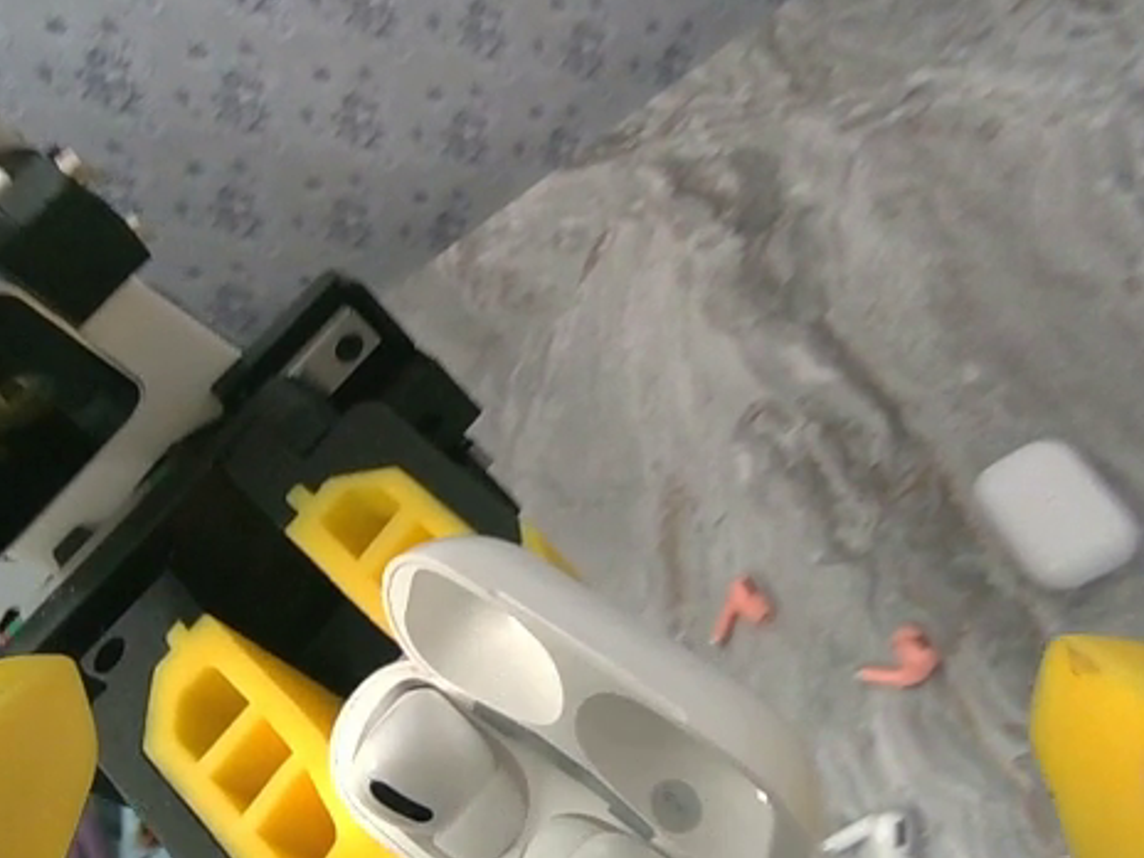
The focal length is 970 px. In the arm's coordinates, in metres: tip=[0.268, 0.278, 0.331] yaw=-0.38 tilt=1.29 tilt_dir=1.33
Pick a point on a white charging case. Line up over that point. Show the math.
White charging case: pixel (627, 733)
Where the gripper would land: (646, 769)
Gap right in the image ≈ -0.001 m
Gap up in the image ≈ 0.004 m
Image right, in the arm's axes = (cos(yaw), sin(yaw)) = (cos(-0.38), sin(-0.38)) = (0.929, -0.371)
Image up, in the arm's axes = (-sin(yaw), cos(yaw)) = (0.371, 0.929)
Move = gap right × image right + gap up × image up = -0.001 × (0.929, -0.371) + 0.004 × (0.371, 0.929) = (0.001, 0.004) m
New position = tip + move = (0.268, 0.278) + (0.001, 0.004) = (0.269, 0.282) m
Length of the move = √(0.001² + 0.004²) = 0.004 m
Lined up before the move (within 0.02 m)? 0.004 < 0.02, so yes
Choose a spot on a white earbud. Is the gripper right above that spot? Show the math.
White earbud: pixel (888, 832)
Where the gripper would land: (646, 769)
Gap right in the image ≈ -0.017 m (measured in the arm's xy plane; from this camera angle, the point appears right of the landing spot)
Gap up in the image ≈ 0.079 m (measured in the arm's xy plane; from this camera angle, the point appears below the landing spot)
Image right, in the arm's axes = (cos(yaw), sin(yaw)) = (cos(-0.38), sin(-0.38)) = (0.929, -0.371)
Image up, in the arm's axes = (-sin(yaw), cos(yaw)) = (0.371, 0.929)
Move = gap right × image right + gap up × image up = -0.017 × (0.929, -0.371) + 0.079 × (0.371, 0.929) = (0.014, 0.080) m
New position = tip + move = (0.268, 0.278) + (0.014, 0.080) = (0.282, 0.358) m
Length of the move = √(0.014² + 0.080²) = 0.081 m
Lined up (within 0.02 m)? 0.081 ≥ 0.02, so no
